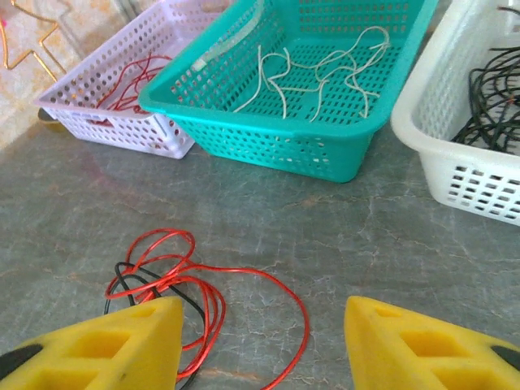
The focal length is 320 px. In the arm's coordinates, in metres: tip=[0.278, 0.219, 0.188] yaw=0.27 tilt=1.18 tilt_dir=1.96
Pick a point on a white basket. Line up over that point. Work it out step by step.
White basket: pixel (472, 179)
Spot straight below the gripper: below the picture
Gap right in the picture ~ 0.123 m
Gap up in the picture ~ 0.118 m
Picture right, in the arm's axes = (cos(yaw), sin(yaw)) = (cos(0.27), sin(0.27)) = (0.964, 0.267)
Picture up, in the arm's axes = (-sin(yaw), cos(yaw)) = (-0.267, 0.964)
Move = gap right * picture right + gap up * picture up = 0.123 * (0.964, 0.267) + 0.118 * (-0.267, 0.964) = (0.087, 0.147) m
Target = tip + move = (0.278, 0.219) + (0.087, 0.147) = (0.365, 0.366) m
Distance to move = sqrt(0.087**2 + 0.147**2) = 0.171 m
Already lined up (within 0.02 m)? 0.171 >= 0.02, so no
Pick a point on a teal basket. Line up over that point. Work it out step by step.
Teal basket: pixel (327, 148)
Spot straight below the gripper: below the picture
Gap right in the picture ~ 0.029 m
Gap up in the picture ~ 0.169 m
Picture right, in the arm's axes = (cos(yaw), sin(yaw)) = (cos(0.27), sin(0.27)) = (0.964, 0.267)
Picture up, in the arm's axes = (-sin(yaw), cos(yaw)) = (-0.267, 0.964)
Move = gap right * picture right + gap up * picture up = 0.029 * (0.964, 0.267) + 0.169 * (-0.267, 0.964) = (-0.017, 0.171) m
Target = tip + move = (0.278, 0.219) + (-0.017, 0.171) = (0.261, 0.390) m
Distance to move = sqrt((-0.017)**2 + 0.171**2) = 0.172 m
Already lined up (within 0.02 m)? 0.172 >= 0.02, so no
